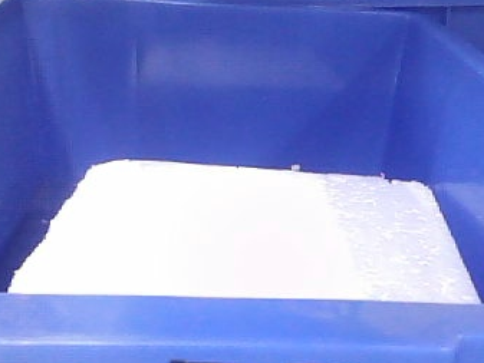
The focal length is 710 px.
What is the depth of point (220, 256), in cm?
40.3
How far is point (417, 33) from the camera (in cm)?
58.1
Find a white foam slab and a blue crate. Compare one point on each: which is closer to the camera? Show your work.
White foam slab: pixel (243, 231), depth ~ 43.1 cm
Blue crate: pixel (229, 340), depth ~ 17.4 cm
Comparison: 17.4 < 43.1
Closer: blue crate
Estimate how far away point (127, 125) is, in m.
0.636
